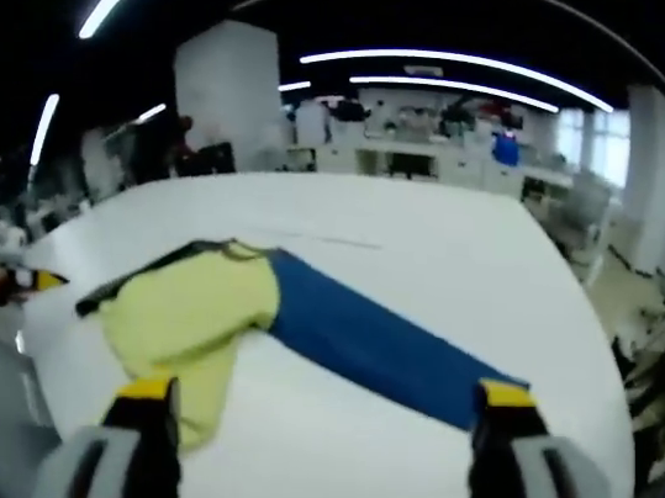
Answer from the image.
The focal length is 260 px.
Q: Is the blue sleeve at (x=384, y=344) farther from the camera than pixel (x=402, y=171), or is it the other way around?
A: Pixel (x=402, y=171).
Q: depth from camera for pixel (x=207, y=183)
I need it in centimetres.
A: 120.5 cm.
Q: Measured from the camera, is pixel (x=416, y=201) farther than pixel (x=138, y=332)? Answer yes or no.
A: Yes.
